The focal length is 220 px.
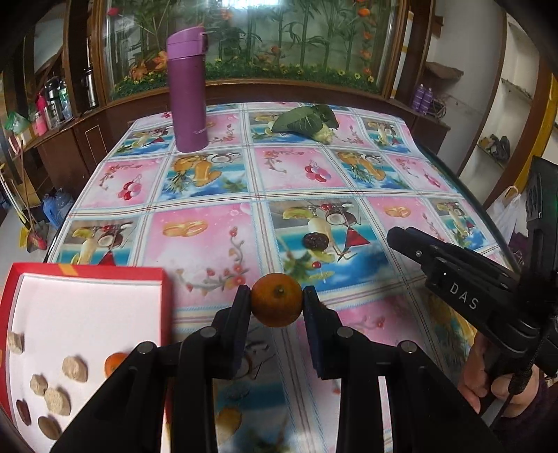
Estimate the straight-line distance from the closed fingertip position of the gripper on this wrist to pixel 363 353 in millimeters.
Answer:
73

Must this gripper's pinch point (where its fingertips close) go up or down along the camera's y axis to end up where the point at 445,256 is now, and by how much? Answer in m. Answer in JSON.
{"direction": "up", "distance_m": 0.021}

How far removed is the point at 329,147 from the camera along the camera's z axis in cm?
39.1

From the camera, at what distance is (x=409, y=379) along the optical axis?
48 millimetres

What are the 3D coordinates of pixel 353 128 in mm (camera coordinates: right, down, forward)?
(190, -265, 460)

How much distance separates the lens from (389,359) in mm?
64

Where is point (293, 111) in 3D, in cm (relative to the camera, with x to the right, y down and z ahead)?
(3.6, -26.4, 40.1)

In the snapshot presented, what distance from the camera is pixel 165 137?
0.378 m

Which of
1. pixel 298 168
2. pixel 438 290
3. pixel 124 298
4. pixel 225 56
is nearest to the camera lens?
pixel 438 290

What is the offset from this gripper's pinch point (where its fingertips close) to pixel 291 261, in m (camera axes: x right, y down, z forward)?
(0.015, -0.009, 0.084)

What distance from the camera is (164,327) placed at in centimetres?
13.9

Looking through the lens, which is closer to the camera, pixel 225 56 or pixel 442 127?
pixel 225 56

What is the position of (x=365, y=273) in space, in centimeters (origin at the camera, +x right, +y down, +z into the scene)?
(9.4, 4.0, 21.2)

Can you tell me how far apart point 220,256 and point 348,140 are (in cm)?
38.8

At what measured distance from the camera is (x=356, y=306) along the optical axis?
186mm

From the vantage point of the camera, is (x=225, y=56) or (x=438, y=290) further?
(x=225, y=56)

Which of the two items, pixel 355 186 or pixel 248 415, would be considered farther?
pixel 355 186

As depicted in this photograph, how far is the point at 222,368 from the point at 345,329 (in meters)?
0.051

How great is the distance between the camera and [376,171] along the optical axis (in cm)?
35.2

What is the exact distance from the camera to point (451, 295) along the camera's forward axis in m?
0.082

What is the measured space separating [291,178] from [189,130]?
0.638 feet

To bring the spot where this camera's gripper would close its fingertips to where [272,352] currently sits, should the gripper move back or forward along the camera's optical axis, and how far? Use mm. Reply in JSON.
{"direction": "forward", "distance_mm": 25}

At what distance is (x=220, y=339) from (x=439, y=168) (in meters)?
0.614

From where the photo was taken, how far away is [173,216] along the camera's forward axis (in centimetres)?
24.0

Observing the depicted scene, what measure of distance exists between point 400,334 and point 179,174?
0.355 metres

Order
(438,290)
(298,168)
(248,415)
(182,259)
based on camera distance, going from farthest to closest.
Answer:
(298,168) > (182,259) > (248,415) > (438,290)

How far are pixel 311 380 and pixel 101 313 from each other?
19.8 centimetres
